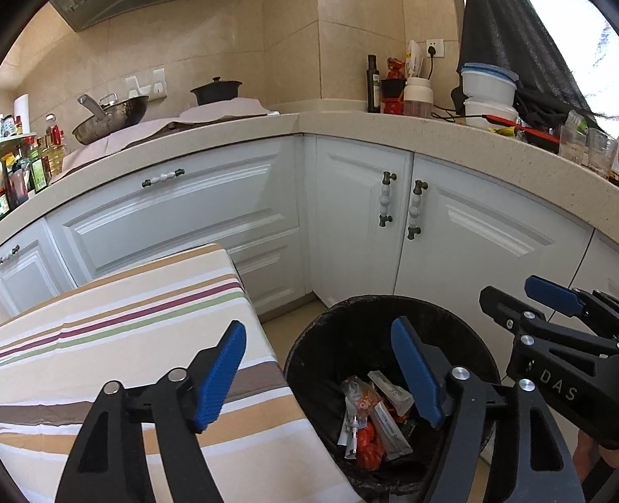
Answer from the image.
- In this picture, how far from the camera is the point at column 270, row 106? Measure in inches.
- 41.3 in.
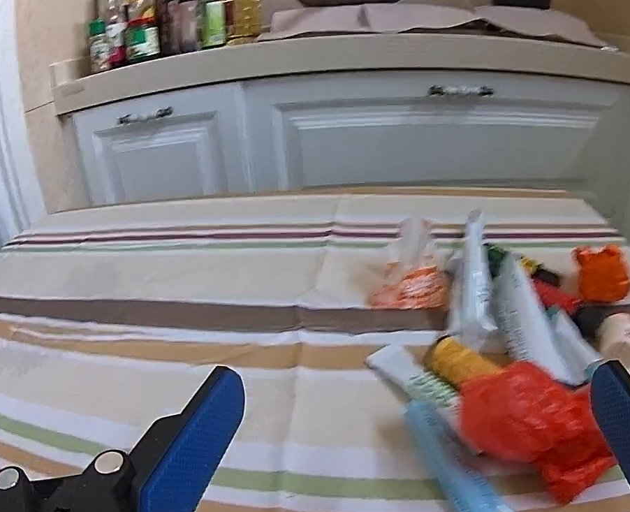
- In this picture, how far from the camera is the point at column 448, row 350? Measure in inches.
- 8.8 in.
